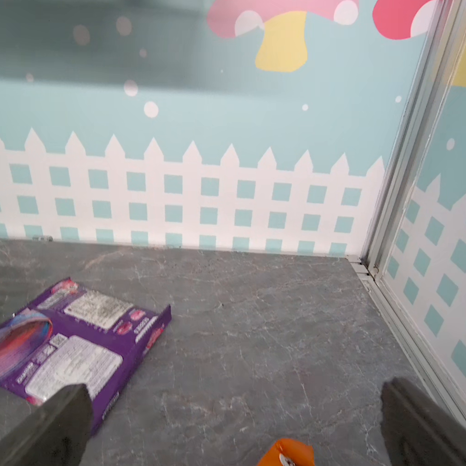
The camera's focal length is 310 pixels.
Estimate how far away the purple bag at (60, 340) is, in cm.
31.2
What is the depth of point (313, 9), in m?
0.419
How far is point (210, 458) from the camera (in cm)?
25.5
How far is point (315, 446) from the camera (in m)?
0.271
